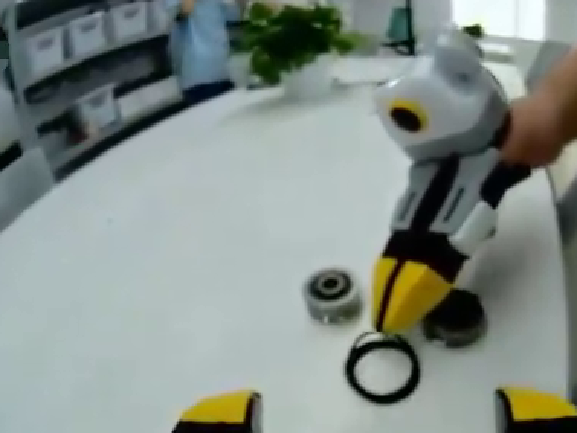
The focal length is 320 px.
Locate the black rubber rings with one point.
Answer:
(380, 397)

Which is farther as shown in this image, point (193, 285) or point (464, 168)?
point (193, 285)

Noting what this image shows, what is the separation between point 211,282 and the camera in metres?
0.291

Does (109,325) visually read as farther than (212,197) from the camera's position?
No

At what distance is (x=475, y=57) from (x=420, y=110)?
0.165ft

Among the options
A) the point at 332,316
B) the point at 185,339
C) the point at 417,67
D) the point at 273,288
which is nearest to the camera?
the point at 417,67

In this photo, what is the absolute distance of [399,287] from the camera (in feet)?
0.594

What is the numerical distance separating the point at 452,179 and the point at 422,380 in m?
0.139

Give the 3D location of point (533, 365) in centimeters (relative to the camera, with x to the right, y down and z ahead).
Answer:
(14.9, 9.4, 14.5)

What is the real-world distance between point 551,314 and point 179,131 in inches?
36.71

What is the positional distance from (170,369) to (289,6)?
33.99 inches

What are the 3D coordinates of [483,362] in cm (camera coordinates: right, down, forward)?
(11.8, 9.2, 16.1)

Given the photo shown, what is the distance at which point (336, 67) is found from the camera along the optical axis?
143.1cm

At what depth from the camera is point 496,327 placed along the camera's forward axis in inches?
7.05

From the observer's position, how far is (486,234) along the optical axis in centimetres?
16.3

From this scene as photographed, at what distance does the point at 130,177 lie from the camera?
639 mm

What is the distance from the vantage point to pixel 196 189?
19.15 inches

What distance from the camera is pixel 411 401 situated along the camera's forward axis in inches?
6.13
